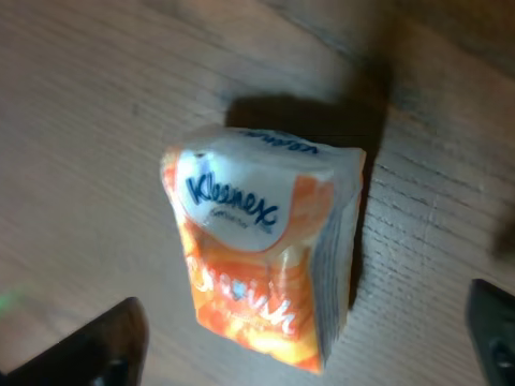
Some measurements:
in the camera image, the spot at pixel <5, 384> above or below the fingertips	Below.
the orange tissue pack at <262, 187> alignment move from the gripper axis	0.9 cm left / 3.4 cm up.
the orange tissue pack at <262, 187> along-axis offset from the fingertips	1.1 cm.
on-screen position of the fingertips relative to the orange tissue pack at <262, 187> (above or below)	Below.
